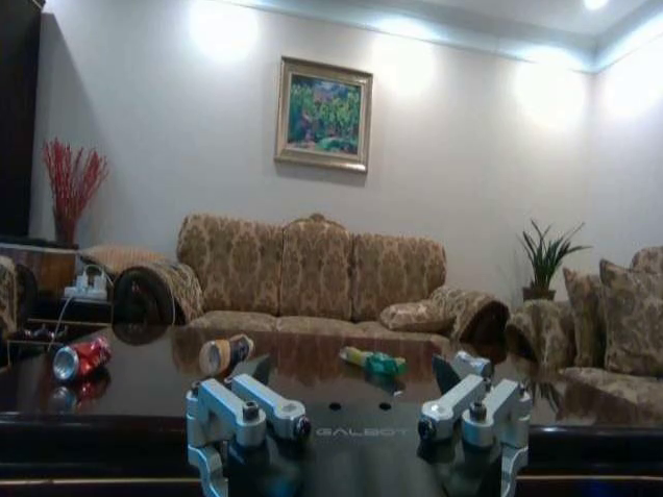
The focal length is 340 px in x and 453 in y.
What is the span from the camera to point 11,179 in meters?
2.42

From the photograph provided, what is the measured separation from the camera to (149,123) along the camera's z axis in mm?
2719

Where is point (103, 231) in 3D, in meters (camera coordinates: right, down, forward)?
(-1.781, -0.097, 2.646)

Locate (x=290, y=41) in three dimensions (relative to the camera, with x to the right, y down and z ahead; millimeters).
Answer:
(-350, -1323, 2897)

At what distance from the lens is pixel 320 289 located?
8.251ft

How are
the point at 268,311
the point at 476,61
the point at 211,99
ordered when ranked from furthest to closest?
the point at 476,61 → the point at 211,99 → the point at 268,311

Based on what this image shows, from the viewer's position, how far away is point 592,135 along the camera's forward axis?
3.23 meters

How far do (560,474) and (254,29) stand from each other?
298.3 cm

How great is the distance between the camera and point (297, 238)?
259.6 centimetres

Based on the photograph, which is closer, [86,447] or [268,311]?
[86,447]

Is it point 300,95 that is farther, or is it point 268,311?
point 300,95

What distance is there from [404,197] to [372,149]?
0.42 meters

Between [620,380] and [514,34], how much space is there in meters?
2.63

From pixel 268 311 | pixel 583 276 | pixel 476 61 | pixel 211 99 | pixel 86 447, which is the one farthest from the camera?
pixel 476 61

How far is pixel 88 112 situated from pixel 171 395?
2.67 metres

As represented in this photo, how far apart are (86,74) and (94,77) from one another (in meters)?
0.06

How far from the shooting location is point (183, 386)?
31.30 inches

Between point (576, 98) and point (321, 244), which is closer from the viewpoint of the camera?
point (321, 244)

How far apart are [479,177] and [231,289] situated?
2281mm

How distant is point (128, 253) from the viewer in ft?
7.47

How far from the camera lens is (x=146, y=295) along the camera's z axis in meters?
1.82

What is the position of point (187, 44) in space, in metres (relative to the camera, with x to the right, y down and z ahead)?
(-1.177, -1.249, 2.774)

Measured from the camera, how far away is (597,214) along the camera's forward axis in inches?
121.19
